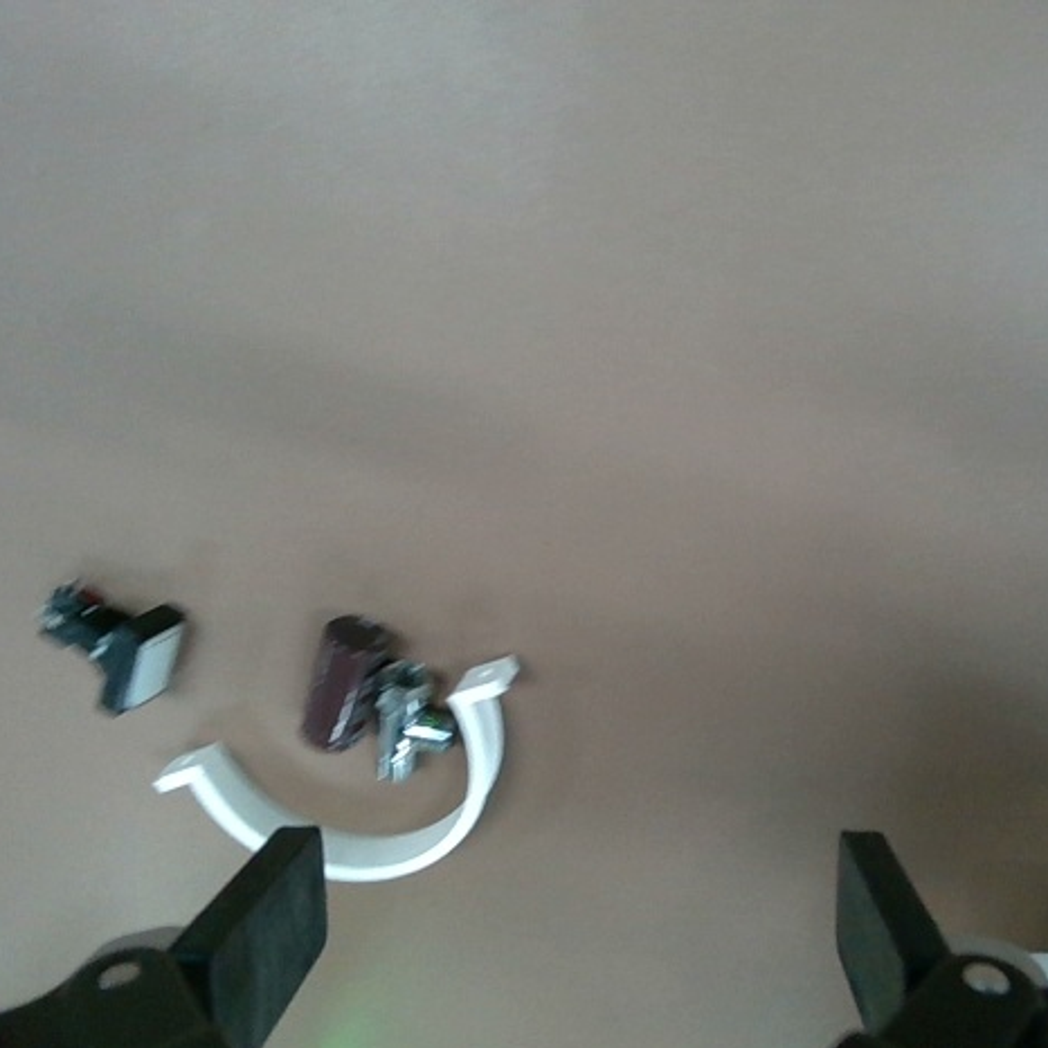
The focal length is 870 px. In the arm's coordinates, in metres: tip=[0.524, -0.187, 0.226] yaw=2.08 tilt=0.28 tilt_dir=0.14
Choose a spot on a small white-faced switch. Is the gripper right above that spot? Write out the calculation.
Small white-faced switch: pixel (131, 653)
Spot straight below the gripper: (664, 511)
Gap right in the picture: about -0.248 m
Gap up in the picture: about -0.065 m
Picture right, in the arm's axes = (cos(yaw), sin(yaw)) = (cos(2.08), sin(2.08)) = (-0.487, 0.873)
Picture up, in the arm's axes = (-sin(yaw), cos(yaw)) = (-0.873, -0.487)
Move = gap right * picture right + gap up * picture up = -0.248 * (-0.487, 0.873) + (-0.065) * (-0.873, -0.487) = (0.178, -0.185) m
Goal = tip + move = (0.524, -0.187) + (0.178, -0.185) = (0.702, -0.372) m
Distance to move = sqrt(0.178^2 + (-0.185)^2) = 0.257 m
Lined up (within 0.02 m)? 0.257 >= 0.02, so no
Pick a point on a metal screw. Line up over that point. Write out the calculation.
Metal screw: pixel (408, 723)
Spot straight below the gripper: (664, 511)
Gap right in the picture: about -0.122 m
Gap up in the picture: about -0.103 m
Picture right, in the arm's axes = (cos(yaw), sin(yaw)) = (cos(2.08), sin(2.08)) = (-0.487, 0.873)
Picture up, in the arm's axes = (-sin(yaw), cos(yaw)) = (-0.873, -0.487)
Move = gap right * picture right + gap up * picture up = -0.122 * (-0.487, 0.873) + (-0.103) * (-0.873, -0.487) = (0.149, -0.056) m
Goal = tip + move = (0.524, -0.187) + (0.149, -0.056) = (0.673, -0.243) m
Distance to move = sqrt(0.149^2 + (-0.056)^2) = 0.159 m
Lined up already (within 0.02 m)? 0.159 >= 0.02, so no
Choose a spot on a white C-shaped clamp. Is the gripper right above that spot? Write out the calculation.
White C-shaped clamp: pixel (401, 857)
Spot straight below the gripper: (664, 511)
Gap right in the picture: about -0.136 m
Gap up in the picture: about -0.185 m
Picture right, in the arm's axes = (cos(yaw), sin(yaw)) = (cos(2.08), sin(2.08)) = (-0.487, 0.873)
Picture up, in the arm's axes = (-sin(yaw), cos(yaw)) = (-0.873, -0.487)
Move = gap right * picture right + gap up * picture up = -0.136 * (-0.487, 0.873) + (-0.185) * (-0.873, -0.487) = (0.228, -0.029) m
Goal = tip + move = (0.524, -0.187) + (0.228, -0.029) = (0.752, -0.216) m
Distance to move = sqrt(0.228^2 + (-0.029)^2) = 0.230 m
Lined up (within 0.02 m)? 0.230 >= 0.02, so no
